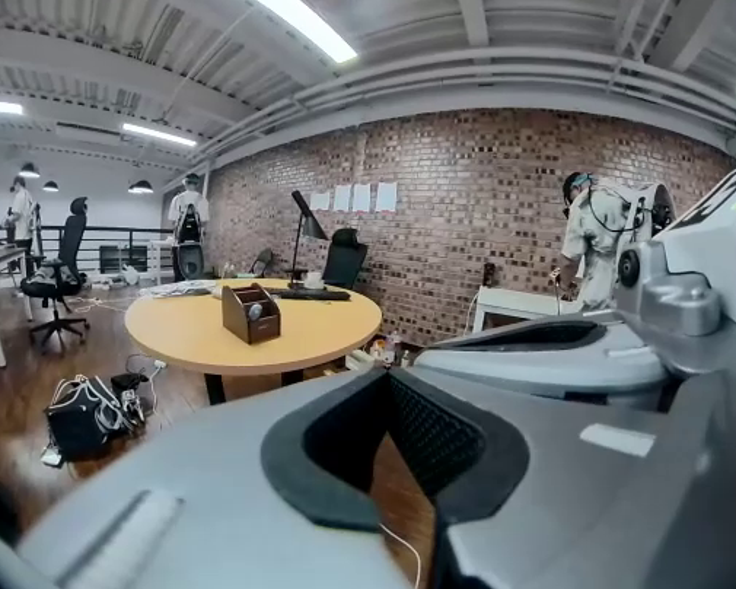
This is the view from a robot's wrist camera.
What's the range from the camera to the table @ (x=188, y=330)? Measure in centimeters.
54.7cm
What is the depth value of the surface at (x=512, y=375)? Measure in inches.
3.2in
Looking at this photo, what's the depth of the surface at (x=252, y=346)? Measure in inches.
21.0in
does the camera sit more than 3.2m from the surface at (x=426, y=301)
No
